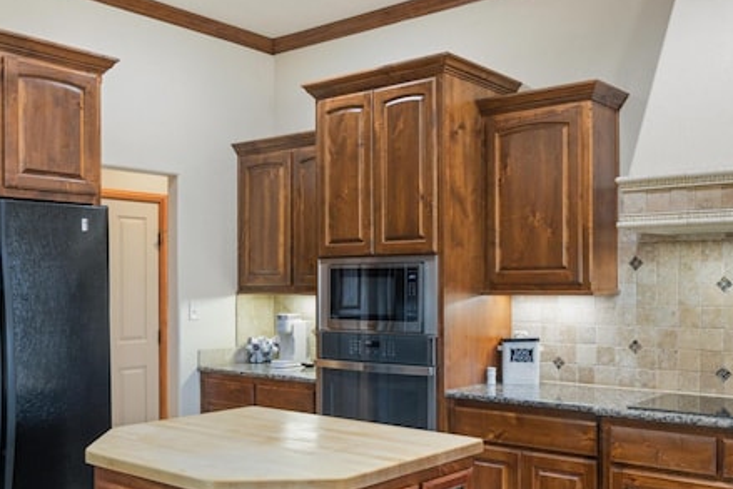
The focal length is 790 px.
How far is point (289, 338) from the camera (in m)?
5.188
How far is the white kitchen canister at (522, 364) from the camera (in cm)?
407.4
